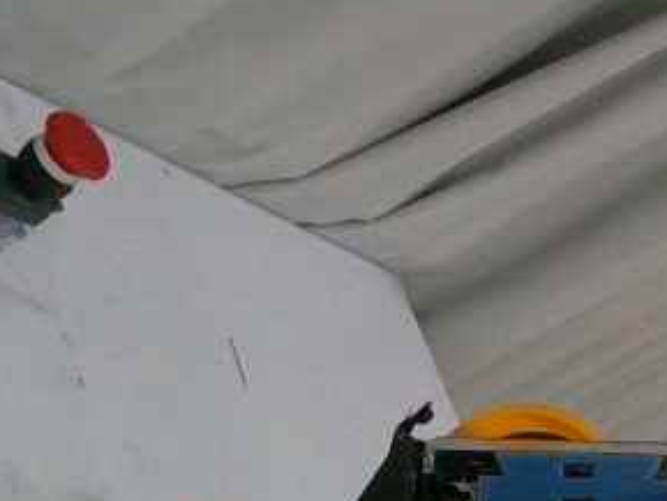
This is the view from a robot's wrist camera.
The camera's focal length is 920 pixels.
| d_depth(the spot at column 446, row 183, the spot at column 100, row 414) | 12.9 inches |
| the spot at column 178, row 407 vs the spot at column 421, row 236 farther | the spot at column 421, row 236 |
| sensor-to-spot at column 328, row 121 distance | 26.9 inches |
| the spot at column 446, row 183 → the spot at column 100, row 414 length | 16.6 inches |
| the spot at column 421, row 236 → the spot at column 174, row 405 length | 14.6 inches |
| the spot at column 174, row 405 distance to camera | 21.9 inches |
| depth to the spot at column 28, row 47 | 21.9 inches |
